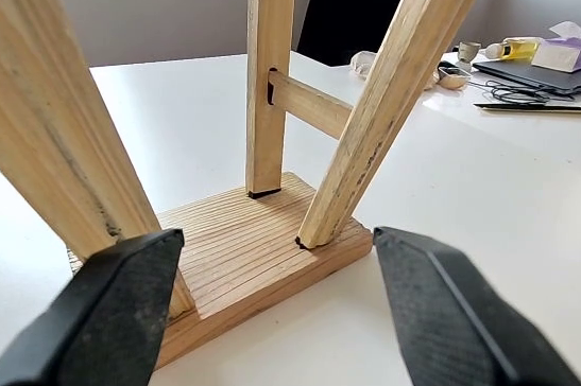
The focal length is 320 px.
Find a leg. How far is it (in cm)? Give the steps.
Location: (389, 89)
Opposite edges: (368, 76), (414, 101)
Apparent span = sqrt((414 - 368)^2 + (101 - 76)^2) = 52 px
Actual span: about 2.7 cm
Distance = focal length * actual span / apparent span = 320 * 2.7 / 52 = 16.6 cm
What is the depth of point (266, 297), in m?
0.227
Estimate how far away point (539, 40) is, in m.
0.825
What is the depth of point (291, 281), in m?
0.236
